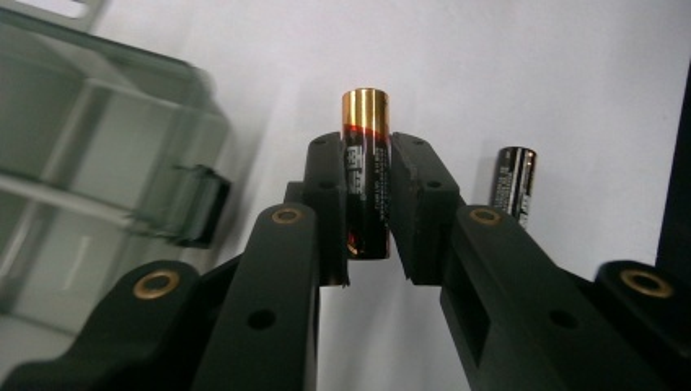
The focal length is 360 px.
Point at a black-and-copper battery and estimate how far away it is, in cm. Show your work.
Location: (365, 101)
Endpoints: (365, 88), (365, 258)
Size in the image = 258 − 88 = 170 px
Physical size ≈ 4.7 cm
Depth = focal length × physical size ÷ size in the image = 360 × 4.7 ÷ 170 = 10.0 cm
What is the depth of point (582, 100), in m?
0.152
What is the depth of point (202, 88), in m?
0.109
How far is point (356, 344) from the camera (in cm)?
13.2
